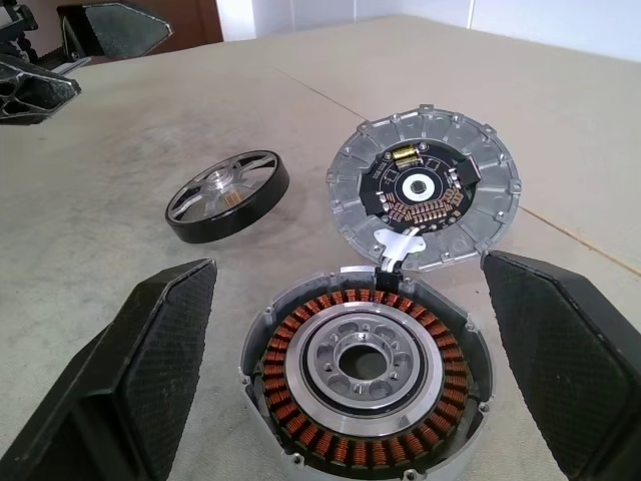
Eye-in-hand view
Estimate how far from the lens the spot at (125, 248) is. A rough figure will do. 253 mm.
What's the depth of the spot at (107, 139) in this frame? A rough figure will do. It's 390 mm away.
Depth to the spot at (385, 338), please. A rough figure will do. I'd estimate 148 mm.
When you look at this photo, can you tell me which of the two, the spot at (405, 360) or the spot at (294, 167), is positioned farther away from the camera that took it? The spot at (294, 167) sits farther back.
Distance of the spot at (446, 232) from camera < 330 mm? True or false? True.
